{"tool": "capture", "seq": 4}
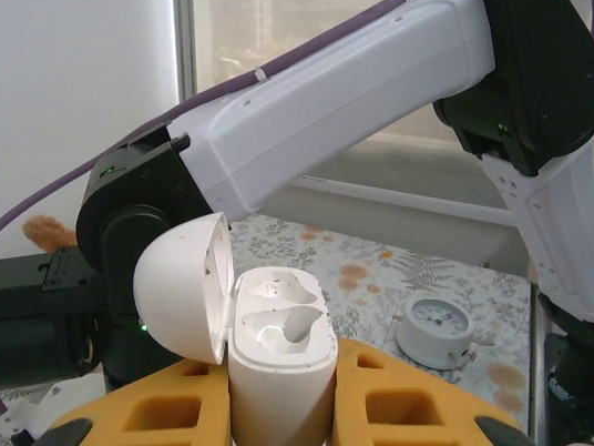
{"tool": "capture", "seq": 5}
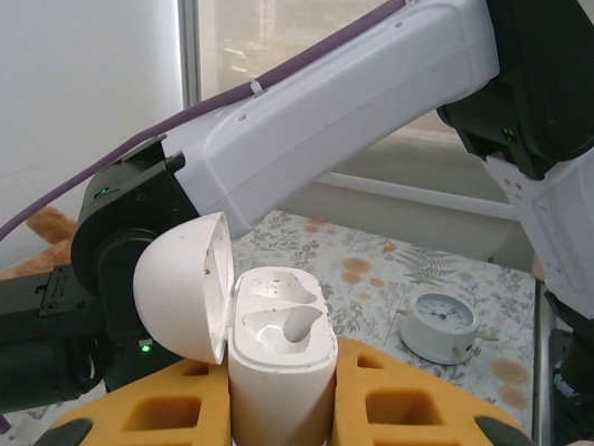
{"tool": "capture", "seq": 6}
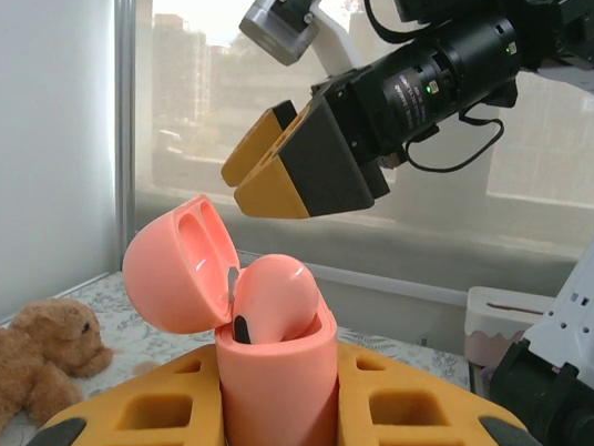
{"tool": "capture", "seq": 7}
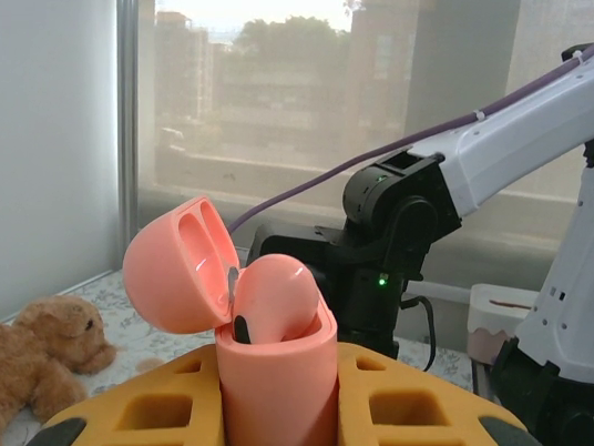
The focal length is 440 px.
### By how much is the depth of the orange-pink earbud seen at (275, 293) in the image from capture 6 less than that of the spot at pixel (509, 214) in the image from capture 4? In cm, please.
72.6 centimeters.

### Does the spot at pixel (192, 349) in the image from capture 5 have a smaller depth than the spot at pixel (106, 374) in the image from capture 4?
Yep.

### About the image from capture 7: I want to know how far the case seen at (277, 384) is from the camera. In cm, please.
Roughly 6.7 centimeters.

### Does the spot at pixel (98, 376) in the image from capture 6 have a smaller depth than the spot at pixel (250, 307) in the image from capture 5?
Nope.

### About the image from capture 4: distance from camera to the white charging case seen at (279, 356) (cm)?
Roughly 7.5 centimeters.

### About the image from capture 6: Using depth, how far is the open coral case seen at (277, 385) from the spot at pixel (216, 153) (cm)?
Roughly 87.4 centimeters.

